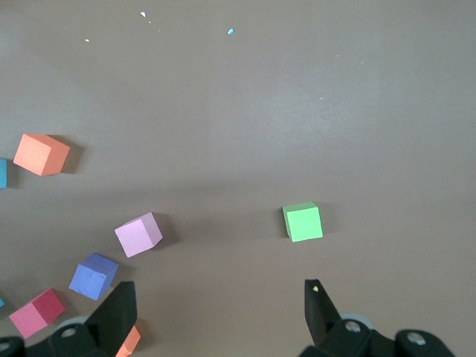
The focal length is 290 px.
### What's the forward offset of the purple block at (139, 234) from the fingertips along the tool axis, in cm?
about 38.6 cm

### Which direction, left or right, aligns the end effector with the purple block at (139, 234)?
left

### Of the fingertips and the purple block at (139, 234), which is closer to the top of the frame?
the purple block at (139, 234)

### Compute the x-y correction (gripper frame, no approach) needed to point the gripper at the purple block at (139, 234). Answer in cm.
left: 18.0 cm; down: 9.2 cm

